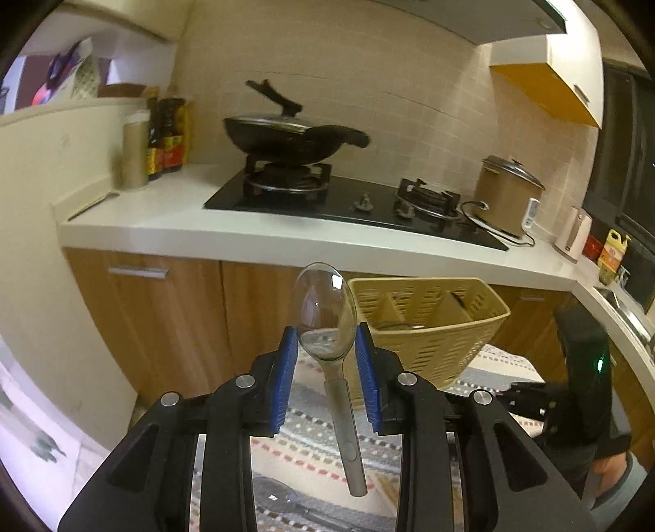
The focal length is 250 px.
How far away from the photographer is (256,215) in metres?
0.416

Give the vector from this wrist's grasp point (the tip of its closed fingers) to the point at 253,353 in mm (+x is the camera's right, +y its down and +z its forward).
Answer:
(-164, 149, 389)

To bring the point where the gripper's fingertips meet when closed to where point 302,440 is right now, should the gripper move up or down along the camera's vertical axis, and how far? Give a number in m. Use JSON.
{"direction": "down", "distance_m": 0.148}

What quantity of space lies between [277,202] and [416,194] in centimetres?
41.9

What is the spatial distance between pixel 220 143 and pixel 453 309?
88.6 cm

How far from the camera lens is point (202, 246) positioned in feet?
1.160

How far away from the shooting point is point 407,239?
0.445 m

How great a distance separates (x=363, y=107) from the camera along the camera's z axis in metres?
0.761

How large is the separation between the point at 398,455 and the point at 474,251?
42.8 centimetres

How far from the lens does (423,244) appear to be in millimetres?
439

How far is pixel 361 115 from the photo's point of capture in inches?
30.66

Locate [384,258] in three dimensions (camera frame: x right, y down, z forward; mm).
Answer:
(92, -20, 404)

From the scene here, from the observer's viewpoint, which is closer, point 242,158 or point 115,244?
point 115,244

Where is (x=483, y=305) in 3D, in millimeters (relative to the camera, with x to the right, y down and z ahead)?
(191, 43, 266)

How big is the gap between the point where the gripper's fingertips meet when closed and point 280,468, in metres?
0.185

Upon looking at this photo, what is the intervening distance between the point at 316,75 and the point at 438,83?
1.560 ft

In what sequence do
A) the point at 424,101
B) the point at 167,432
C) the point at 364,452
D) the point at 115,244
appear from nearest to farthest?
the point at 167,432
the point at 364,452
the point at 115,244
the point at 424,101

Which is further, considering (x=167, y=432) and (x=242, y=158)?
(x=242, y=158)

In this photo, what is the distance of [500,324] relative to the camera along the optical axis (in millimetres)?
234

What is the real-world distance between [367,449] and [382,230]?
1.192ft

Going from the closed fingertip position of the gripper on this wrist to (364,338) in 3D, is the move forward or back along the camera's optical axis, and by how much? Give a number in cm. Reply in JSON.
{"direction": "back", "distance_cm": 2.2}

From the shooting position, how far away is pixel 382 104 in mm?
759

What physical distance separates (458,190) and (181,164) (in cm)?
110.0

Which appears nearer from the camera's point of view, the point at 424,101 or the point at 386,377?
the point at 386,377

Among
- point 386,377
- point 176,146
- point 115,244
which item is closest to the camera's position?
point 386,377

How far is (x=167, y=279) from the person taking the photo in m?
0.390

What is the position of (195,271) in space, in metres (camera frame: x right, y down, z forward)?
(-0.226, 0.002, 0.390)
